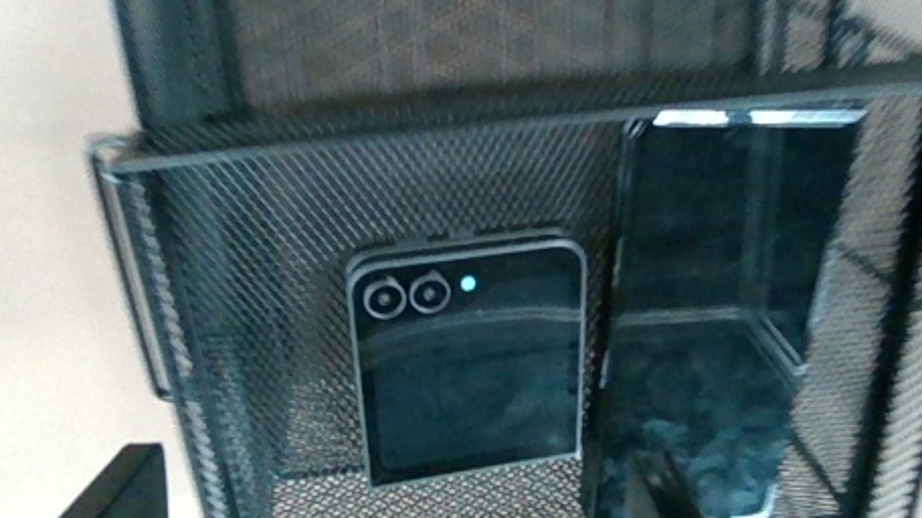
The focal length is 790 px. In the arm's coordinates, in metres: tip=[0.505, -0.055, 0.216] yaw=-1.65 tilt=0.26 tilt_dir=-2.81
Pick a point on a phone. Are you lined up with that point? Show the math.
Phone: pixel (466, 326)
Spot straight below the gripper: (389, 301)
Error right in the image ≈ 0.023 m
Error up in the image ≈ -0.011 m
Image right, in the arm's axes = (cos(yaw), sin(yaw)) = (cos(-1.65), sin(-1.65)) = (-0.079, -0.997)
Image up, in the arm's axes = (-sin(yaw), cos(yaw)) = (0.997, -0.079)
Move = error right × image right + error up × image up = 0.023 × (-0.079, -0.997) + (-0.011) × (0.997, -0.079) = (-0.013, -0.022) m
Target = tip + move = (0.505, -0.055) + (-0.013, -0.022) = (0.492, -0.077) m
Length of the move = √((-0.013)² + (-0.022)²) = 0.026 m
Lined up (within 0.02 m)? 0.026 ≥ 0.02, so no
